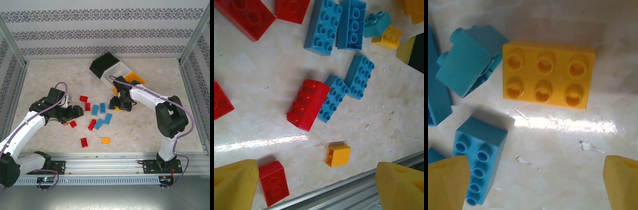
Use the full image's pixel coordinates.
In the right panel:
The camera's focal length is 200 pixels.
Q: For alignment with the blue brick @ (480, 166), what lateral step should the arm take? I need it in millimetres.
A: left 39 millimetres
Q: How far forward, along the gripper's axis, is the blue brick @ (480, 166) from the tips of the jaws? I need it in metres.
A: 0.033 metres
